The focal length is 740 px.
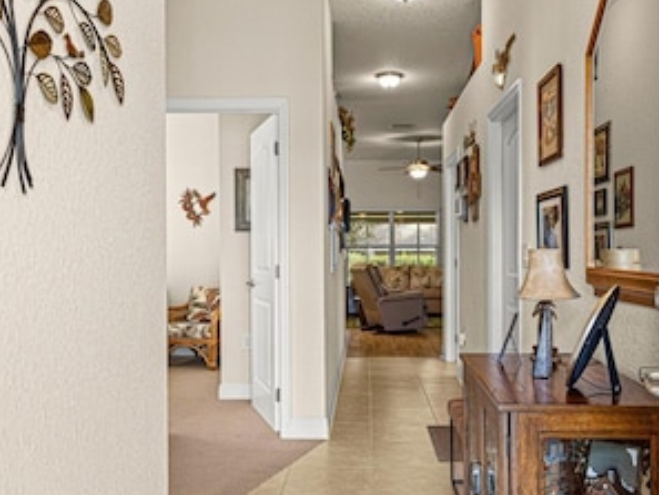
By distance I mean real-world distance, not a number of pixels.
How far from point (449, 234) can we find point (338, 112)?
165cm

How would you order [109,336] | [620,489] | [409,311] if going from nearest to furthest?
1. [620,489]
2. [109,336]
3. [409,311]

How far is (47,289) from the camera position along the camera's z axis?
1.71 m

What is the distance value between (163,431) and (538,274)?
1.41 metres

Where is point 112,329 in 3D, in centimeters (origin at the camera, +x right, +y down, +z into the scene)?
(-61, 23, 213)

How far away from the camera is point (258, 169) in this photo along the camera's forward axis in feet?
15.7

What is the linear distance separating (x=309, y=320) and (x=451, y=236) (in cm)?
341

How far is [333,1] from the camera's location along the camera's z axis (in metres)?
5.16

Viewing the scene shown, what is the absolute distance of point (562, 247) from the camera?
2832 millimetres

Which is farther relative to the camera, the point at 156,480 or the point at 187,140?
the point at 187,140

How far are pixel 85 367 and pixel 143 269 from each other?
55 centimetres

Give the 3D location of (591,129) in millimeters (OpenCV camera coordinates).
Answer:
(855, -383, 2391)

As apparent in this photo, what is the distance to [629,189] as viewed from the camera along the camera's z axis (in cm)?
209

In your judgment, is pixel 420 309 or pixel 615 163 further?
pixel 420 309

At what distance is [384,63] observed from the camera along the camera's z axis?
6900 millimetres

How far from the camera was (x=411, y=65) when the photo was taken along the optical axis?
699 cm

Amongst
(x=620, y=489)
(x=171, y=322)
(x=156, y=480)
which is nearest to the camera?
(x=620, y=489)

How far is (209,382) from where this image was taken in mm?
6070

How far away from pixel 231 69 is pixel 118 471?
2.65 metres

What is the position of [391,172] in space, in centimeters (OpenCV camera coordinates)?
(106, -127, 1256)

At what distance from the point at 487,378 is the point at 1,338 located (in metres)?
1.22

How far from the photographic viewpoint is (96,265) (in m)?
2.02
